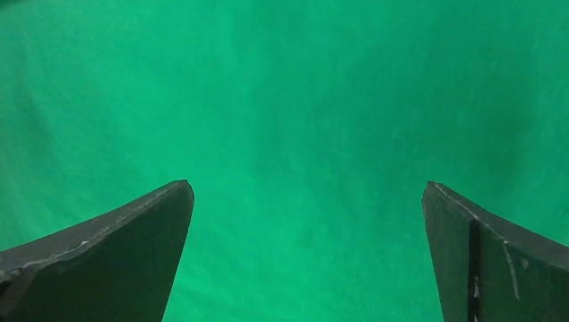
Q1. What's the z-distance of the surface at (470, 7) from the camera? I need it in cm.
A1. I'd estimate 20.5 cm.

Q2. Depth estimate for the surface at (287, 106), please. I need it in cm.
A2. Close to 26.3 cm.

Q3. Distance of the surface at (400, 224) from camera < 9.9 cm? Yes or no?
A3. No.

